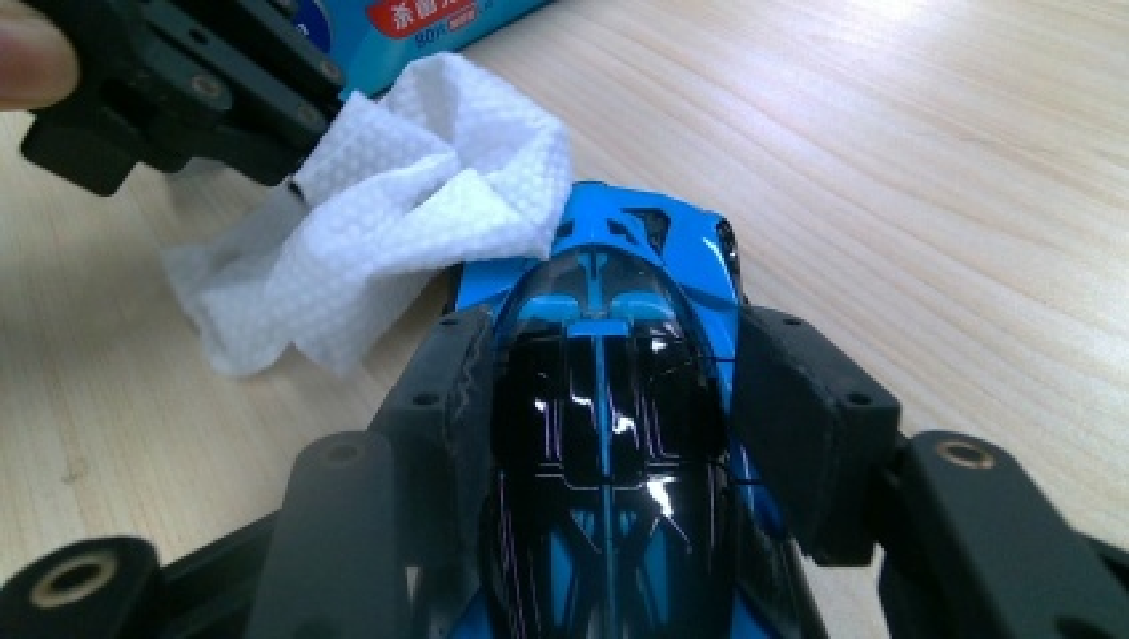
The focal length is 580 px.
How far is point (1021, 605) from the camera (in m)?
0.05
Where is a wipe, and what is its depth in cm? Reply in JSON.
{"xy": [432, 179], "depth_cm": 14.2}
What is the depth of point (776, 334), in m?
0.08
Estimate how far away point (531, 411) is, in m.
0.09
